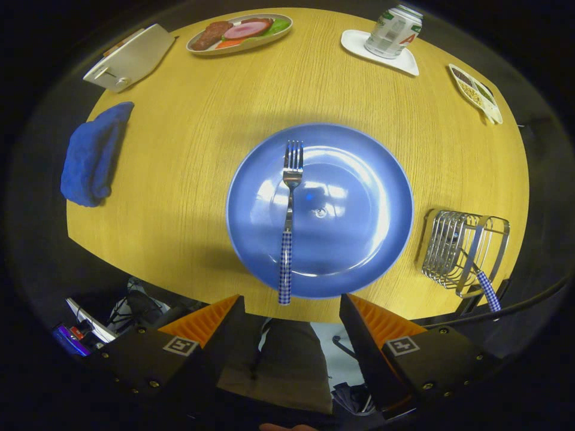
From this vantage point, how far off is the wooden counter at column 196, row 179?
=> 8.9 in
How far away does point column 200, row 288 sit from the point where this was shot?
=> 9.5 in
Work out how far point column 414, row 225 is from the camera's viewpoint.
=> 8.7 in
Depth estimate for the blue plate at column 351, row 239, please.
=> 8.6 in
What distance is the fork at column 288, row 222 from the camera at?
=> 8.2 in
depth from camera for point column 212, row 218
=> 9.0 in
